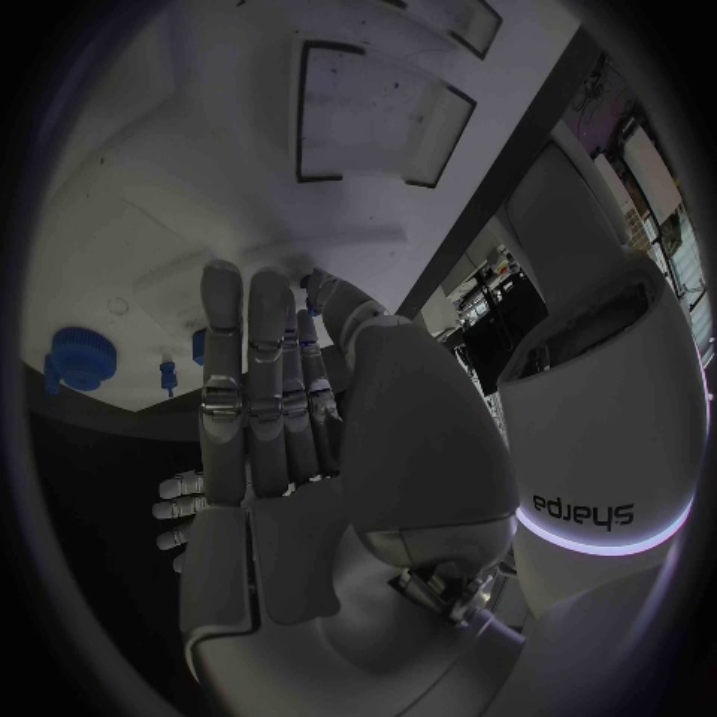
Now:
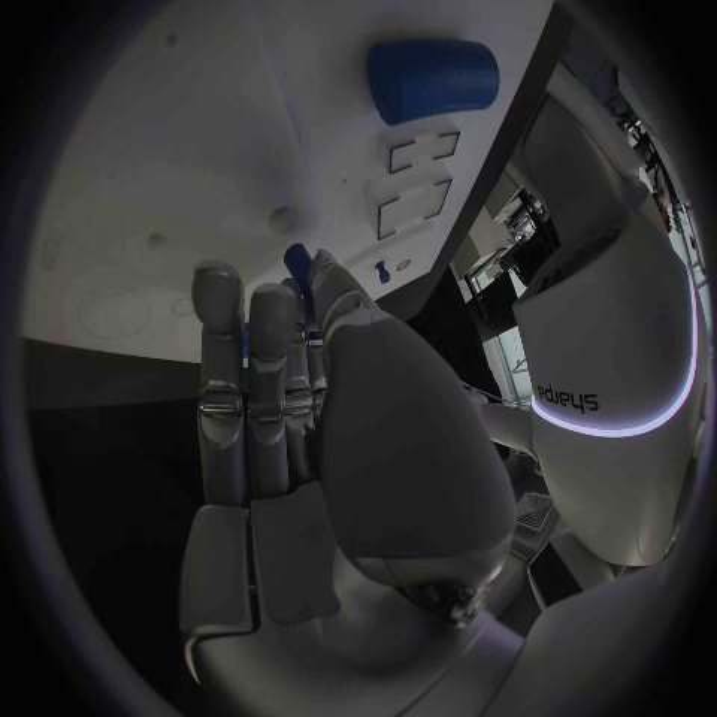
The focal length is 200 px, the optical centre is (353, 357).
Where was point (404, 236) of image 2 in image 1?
[357, 237]
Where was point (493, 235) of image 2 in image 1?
[443, 313]
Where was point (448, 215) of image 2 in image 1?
[431, 234]
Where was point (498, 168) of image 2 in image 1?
[507, 182]
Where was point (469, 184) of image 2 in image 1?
[472, 185]
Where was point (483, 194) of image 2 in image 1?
[477, 223]
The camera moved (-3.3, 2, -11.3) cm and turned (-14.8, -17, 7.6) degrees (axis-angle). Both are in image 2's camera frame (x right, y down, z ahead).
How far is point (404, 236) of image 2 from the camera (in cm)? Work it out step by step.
Same point in image 1: (357, 237)
Lens distortion: too large to triangulate
Estimated depth ≈ 20.4 cm
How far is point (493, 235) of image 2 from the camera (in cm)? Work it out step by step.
Same point in image 1: (443, 313)
Lens distortion: too large to triangulate
Estimated depth ≈ 123.0 cm
